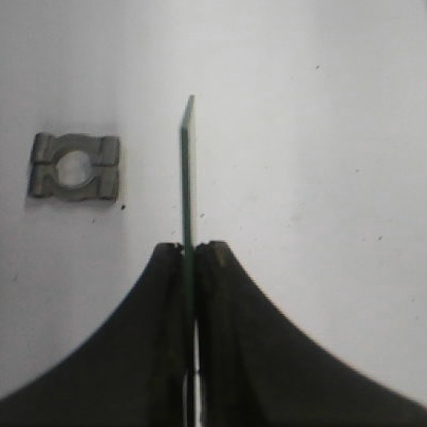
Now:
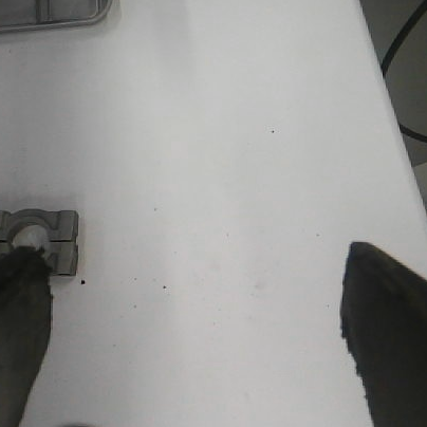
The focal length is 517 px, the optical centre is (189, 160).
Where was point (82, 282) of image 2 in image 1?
[123, 207]
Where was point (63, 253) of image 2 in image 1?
[106, 177]
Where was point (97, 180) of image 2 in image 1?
[140, 110]
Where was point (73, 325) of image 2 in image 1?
[113, 244]
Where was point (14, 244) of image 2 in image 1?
[58, 168]
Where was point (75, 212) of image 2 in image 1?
[117, 139]
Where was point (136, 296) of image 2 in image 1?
[175, 222]
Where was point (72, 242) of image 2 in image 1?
[114, 167]
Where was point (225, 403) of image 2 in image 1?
hidden
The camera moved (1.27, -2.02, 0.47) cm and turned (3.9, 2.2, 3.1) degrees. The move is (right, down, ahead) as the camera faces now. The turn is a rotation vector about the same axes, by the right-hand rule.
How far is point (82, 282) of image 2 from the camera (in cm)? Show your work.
Match in image 1: (123, 207)
Lens distortion: small
Corrected for the turn = (123, 207) rotated by (-3.9, -2.2, -3.1) degrees = (106, 247)
Disparity in y = 247 − 282 = -35 px
Pixels from centre = 247 − 160 = 87 px
Depth = (focal length × move down − pixels from centre × move ahead) ÷ disparity = (517 × (-2.02) − 87 × 0.47) ÷ (-35) = (-1044.34 − 40.89) ÷ (-35) = -1085.23 ÷ (-35) = 31.0 cm
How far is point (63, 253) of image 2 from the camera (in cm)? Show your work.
Match in image 1: (106, 177)
Lens distortion: small
Corrected for the turn = (106, 177) rotated by (-3.9, -2.2, -3.1) degrees = (87, 218)
Disparity in y = 218 − 253 = -35 px
Pixels from centre = 218 − 160 = 58 px
Depth = (focal length × move down − pixels from centre × move ahead) ÷ disparity = (517 × (-2.02) − 58 × 0.47) ÷ (-35) = (-1044.34 − 27.26) ÷ (-35) = -1071.6 ÷ (-35) = 30.6 cm
